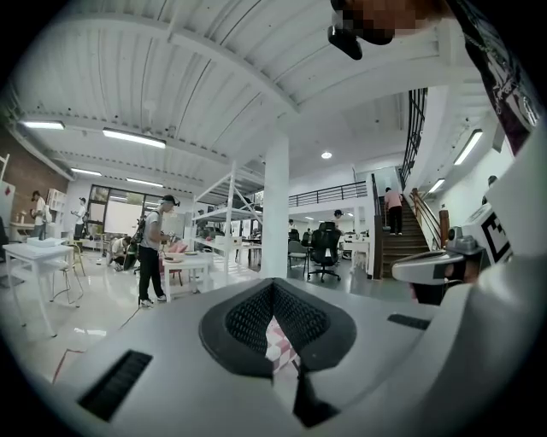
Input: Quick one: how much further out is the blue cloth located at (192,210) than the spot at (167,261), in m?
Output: not in view
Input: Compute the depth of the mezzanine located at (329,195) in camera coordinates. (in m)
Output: 6.65
